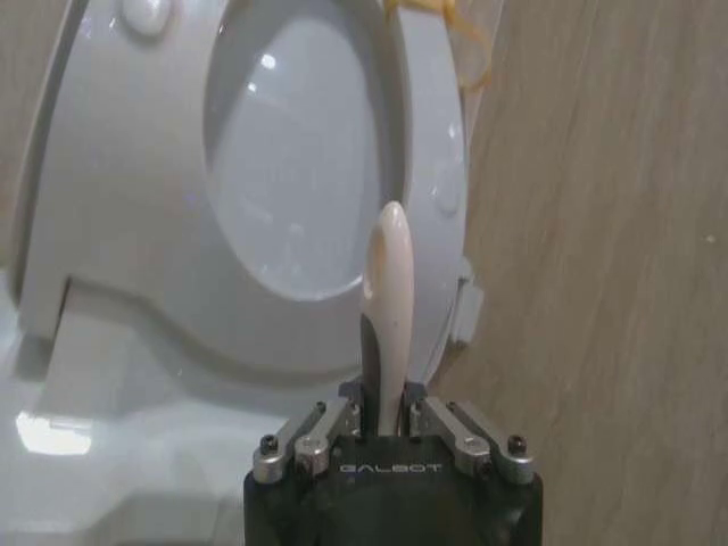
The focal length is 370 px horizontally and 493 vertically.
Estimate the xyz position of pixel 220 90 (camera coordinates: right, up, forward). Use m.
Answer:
(-0.146, 0.141, 0.368)

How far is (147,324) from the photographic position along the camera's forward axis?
1.032 feet

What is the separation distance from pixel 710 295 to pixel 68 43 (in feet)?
2.103

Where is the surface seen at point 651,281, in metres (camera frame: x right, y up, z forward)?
(0.374, -0.004, 0.473)

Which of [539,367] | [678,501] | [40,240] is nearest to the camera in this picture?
[40,240]

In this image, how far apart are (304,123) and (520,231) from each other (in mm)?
444

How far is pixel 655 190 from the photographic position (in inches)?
19.47

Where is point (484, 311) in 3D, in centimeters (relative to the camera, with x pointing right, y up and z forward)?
(22.8, -4.8, 70.6)

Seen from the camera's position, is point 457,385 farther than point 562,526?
Yes

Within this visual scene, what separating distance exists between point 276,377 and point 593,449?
422 millimetres

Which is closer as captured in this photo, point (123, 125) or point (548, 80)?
point (123, 125)

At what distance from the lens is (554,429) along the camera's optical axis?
1.758ft

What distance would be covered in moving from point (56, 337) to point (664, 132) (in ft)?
2.354

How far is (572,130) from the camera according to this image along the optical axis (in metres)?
0.627

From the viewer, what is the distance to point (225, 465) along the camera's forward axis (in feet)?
1.122

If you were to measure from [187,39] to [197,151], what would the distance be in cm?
6.6

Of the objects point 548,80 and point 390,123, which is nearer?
point 390,123

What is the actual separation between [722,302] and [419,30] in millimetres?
414

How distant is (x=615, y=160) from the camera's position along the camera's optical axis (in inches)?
21.66

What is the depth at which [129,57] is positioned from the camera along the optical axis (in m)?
0.263

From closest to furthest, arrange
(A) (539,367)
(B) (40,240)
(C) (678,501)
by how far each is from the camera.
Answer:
(B) (40,240) → (C) (678,501) → (A) (539,367)

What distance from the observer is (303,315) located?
0.350m

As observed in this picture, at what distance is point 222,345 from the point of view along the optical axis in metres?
0.340
